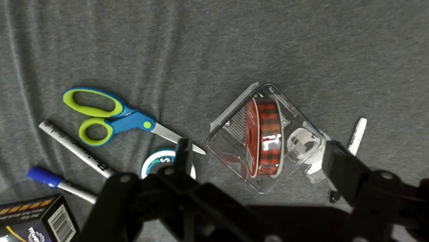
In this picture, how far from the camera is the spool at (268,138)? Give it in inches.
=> About 10.0 inches.
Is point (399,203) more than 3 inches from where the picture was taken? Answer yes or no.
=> Yes.
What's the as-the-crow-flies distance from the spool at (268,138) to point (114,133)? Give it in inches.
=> About 8.4 inches.
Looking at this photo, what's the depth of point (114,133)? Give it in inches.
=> About 13.5 inches.
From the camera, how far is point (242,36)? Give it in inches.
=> About 12.4 inches.
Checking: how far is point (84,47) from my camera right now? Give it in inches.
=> About 12.3 inches.
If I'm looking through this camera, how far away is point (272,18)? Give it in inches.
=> About 12.2 inches.
